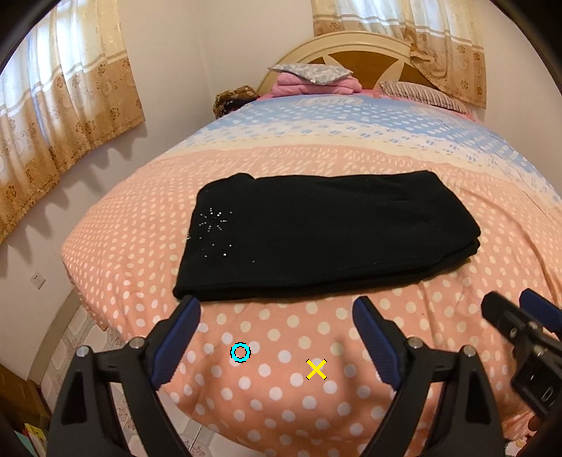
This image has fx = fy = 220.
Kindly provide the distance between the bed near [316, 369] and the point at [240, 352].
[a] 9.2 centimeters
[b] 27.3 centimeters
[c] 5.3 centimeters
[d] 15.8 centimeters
[c] 5.3 centimeters

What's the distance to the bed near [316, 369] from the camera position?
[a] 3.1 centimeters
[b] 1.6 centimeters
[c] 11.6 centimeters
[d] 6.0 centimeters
[c] 11.6 centimeters

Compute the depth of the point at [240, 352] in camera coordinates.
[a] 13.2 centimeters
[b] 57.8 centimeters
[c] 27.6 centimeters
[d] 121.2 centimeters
[a] 13.2 centimeters

